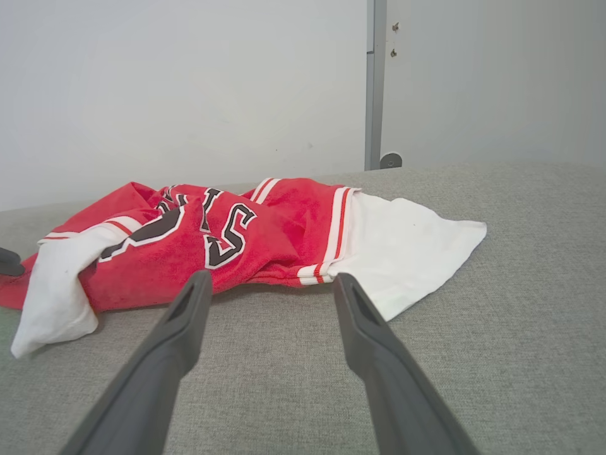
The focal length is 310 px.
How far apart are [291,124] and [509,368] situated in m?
0.482

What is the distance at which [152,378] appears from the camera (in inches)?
2.64

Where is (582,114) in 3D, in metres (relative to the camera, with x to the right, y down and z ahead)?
(0.521, -0.211, 0.622)

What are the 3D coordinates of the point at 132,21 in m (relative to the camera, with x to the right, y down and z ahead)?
(-0.263, -0.321, 0.451)

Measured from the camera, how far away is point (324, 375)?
184 millimetres

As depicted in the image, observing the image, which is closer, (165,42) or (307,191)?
(307,191)

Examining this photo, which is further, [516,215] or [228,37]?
[228,37]

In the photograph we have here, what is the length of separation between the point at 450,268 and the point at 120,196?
10.62 inches

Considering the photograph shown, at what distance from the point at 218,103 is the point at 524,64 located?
0.538 meters

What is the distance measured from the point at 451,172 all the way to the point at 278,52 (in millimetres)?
323

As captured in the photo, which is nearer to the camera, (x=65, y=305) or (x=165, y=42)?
(x=65, y=305)

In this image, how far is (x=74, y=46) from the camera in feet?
1.522

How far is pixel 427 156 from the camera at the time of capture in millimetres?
679

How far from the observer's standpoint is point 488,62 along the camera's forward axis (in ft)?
1.877

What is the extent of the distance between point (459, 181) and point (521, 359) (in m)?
0.206

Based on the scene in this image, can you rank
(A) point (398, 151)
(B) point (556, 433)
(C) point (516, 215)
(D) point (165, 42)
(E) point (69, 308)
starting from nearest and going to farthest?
(B) point (556, 433)
(E) point (69, 308)
(C) point (516, 215)
(D) point (165, 42)
(A) point (398, 151)

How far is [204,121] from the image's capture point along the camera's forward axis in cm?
55.6

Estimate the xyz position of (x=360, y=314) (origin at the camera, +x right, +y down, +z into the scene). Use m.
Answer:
(0.015, 0.024, 0.087)

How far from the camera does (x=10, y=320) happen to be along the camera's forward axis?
230 mm

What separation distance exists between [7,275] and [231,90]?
424mm

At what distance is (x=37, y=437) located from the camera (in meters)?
0.163

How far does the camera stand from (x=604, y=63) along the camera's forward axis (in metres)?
0.567

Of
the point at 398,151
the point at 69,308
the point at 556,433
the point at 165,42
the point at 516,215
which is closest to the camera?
the point at 556,433
